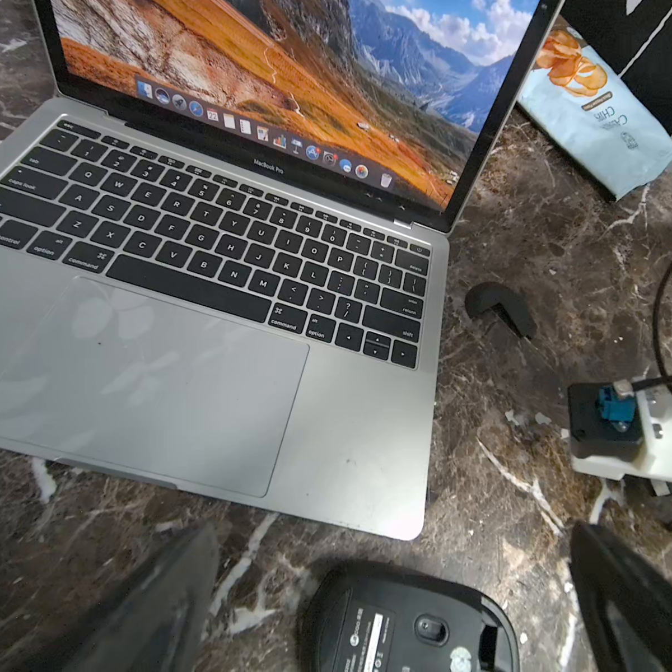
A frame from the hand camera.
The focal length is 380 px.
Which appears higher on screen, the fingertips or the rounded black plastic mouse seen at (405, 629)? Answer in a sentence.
The fingertips are higher in the photo.
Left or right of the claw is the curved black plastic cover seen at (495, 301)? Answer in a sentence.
Relative to the end effector, the curved black plastic cover seen at (495, 301) falls on the right.
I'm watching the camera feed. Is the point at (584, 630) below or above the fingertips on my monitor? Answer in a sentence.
The point at (584, 630) appears below the fingertips in the image.
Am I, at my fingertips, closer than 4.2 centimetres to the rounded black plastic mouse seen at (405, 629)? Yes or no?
No.
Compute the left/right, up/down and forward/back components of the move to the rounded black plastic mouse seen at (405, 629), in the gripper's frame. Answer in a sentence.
The TCP reaches the rounded black plastic mouse seen at (405, 629) after a tool-frame translation of 0.6 centimetres to the right, 9.6 centimetres down and 2.8 centimetres forward.
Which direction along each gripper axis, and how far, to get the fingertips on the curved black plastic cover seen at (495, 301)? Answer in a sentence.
In the end effector's own frame, reaching the curved black plastic cover seen at (495, 301) takes a move of 8.2 centimetres to the right, 3.1 centimetres down and 21.3 centimetres forward.
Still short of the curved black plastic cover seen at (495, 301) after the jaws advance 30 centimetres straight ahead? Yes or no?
No.
